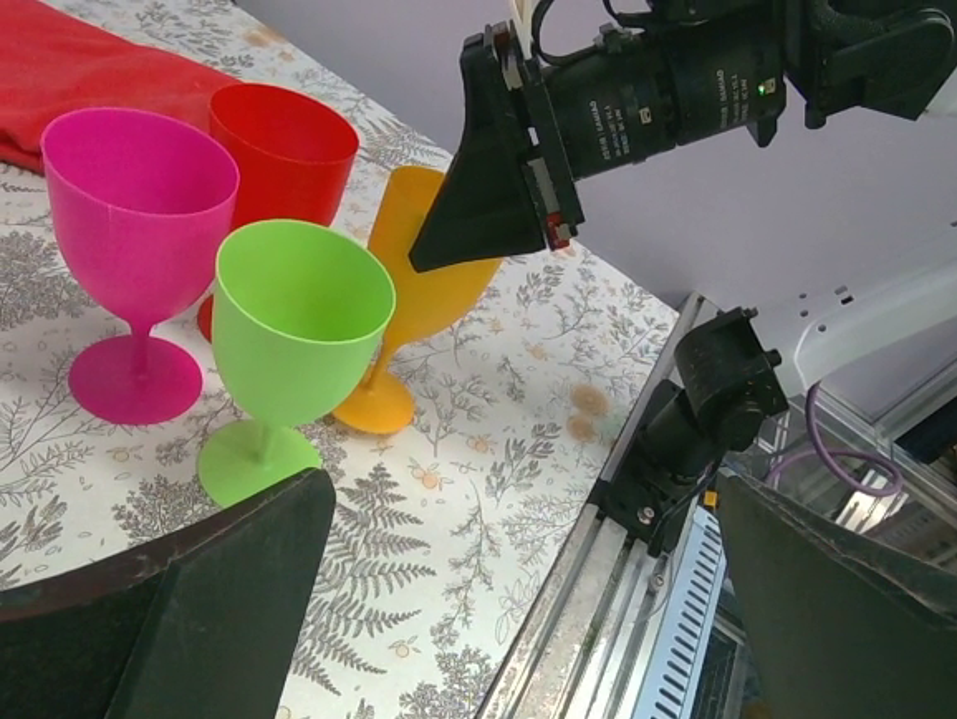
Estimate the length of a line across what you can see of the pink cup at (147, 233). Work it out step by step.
Physical size ≈ 18.2 cm
Endpoints: (133, 110), (170, 417)
Size in pixels = √((170 - 133)² + (417 - 110)²) = 309 px
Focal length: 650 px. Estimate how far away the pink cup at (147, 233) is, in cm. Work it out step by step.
Depth = focal length · physical size / size in pixels = 650 · 18.2 / 309 = 38.3 cm
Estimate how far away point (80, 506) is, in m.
0.353
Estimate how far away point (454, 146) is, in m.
0.836
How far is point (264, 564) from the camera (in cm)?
11.3
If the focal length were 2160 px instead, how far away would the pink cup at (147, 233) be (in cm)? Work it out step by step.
Depth = focal length · physical size / size in pixels = 2160 · 18.2 / 309 = 127.2 cm
